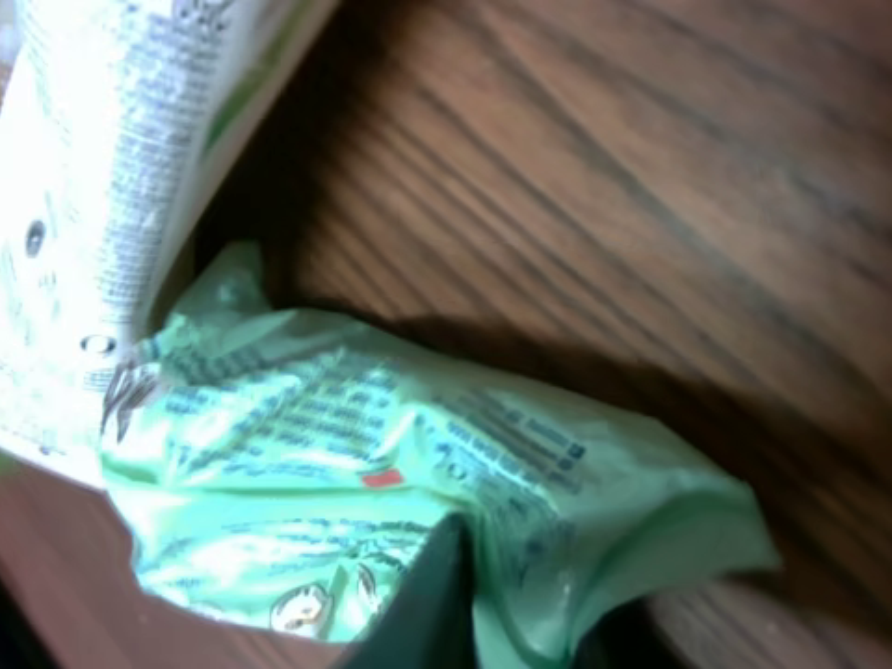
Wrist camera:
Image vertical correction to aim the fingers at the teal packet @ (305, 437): up
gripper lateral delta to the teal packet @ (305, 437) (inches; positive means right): -1.3
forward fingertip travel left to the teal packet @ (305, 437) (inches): 0.3
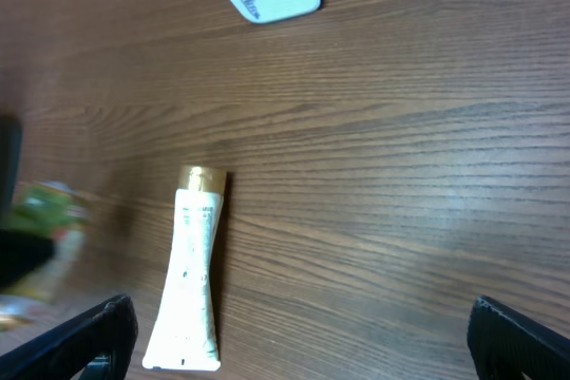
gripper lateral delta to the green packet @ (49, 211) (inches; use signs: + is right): -9.7
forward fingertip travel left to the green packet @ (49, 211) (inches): 8.6
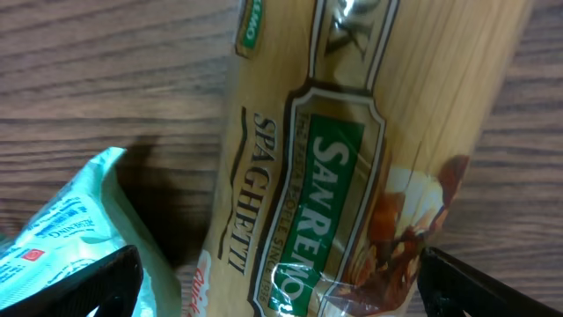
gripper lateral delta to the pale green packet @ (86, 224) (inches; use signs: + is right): -2.7
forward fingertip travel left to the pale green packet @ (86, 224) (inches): 0.4
